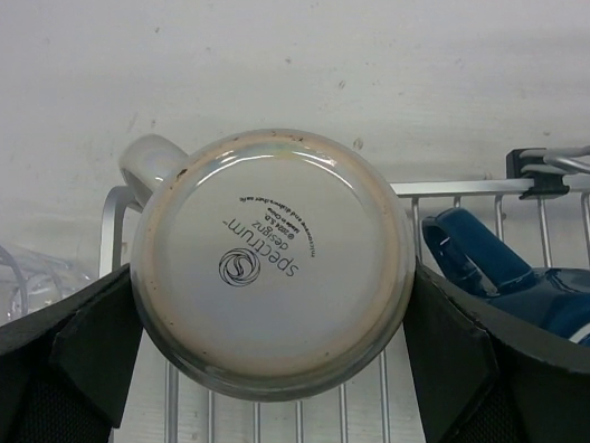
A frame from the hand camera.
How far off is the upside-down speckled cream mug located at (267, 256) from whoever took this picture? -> 12.4 centimeters
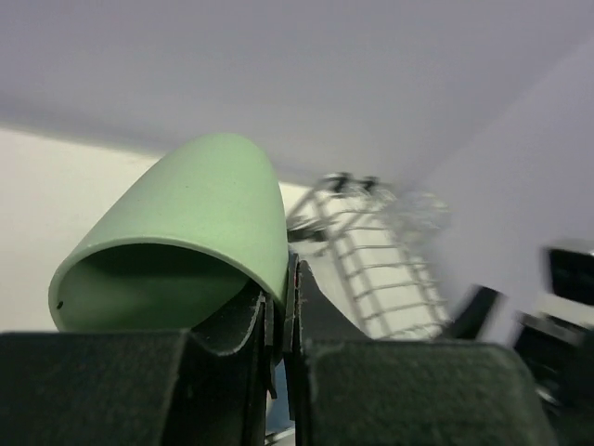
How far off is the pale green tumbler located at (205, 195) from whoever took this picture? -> 11.8 centimeters
